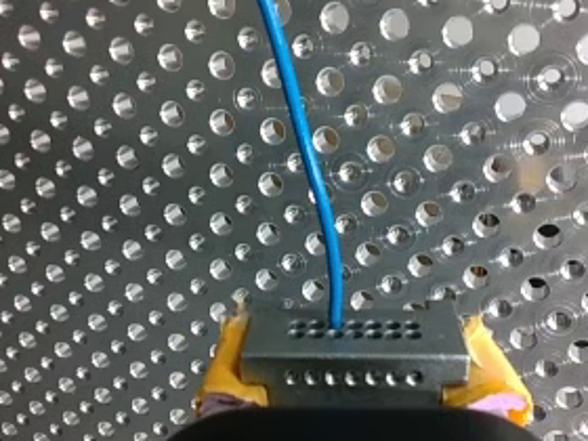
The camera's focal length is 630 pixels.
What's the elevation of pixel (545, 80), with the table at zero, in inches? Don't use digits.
Zero inches.

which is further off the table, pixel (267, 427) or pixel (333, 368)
Pixel (267, 427).

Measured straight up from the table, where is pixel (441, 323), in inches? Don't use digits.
Four inches.

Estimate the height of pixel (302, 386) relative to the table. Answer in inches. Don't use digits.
Five inches.

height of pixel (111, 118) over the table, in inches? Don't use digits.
Zero inches.

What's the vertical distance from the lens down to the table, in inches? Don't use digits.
Eight inches.

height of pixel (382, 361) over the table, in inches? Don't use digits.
Four inches.

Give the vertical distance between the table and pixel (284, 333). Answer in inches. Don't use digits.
Four inches.

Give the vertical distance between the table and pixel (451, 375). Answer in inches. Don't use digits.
Four inches.

